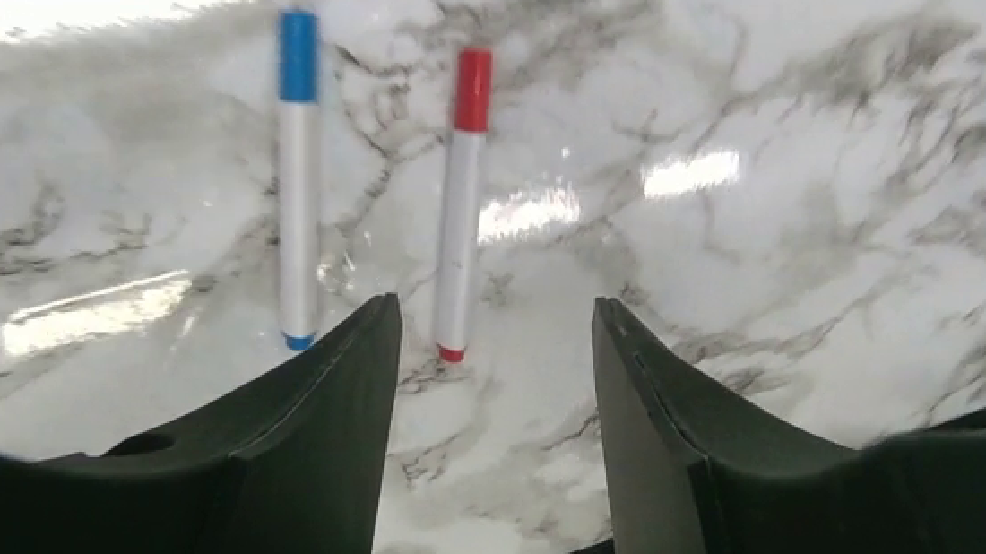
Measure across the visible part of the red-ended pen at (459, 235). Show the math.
Real size: about 12.3 cm
Opposite edges: (449, 361), (474, 48)
Size in the image = sqrt((474 - 449)^2 + (361 - 48)^2) = 314 px
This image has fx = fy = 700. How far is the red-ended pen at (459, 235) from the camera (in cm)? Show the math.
Depth = focal length * real size / size in the image = 700 * 12.3 / 314 = 27.4 cm
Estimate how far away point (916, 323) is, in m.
0.36
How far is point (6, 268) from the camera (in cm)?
23.6
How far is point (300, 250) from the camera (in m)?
0.26
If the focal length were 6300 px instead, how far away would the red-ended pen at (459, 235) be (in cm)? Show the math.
Depth = focal length * real size / size in the image = 6300 * 12.3 / 314 = 246.8 cm
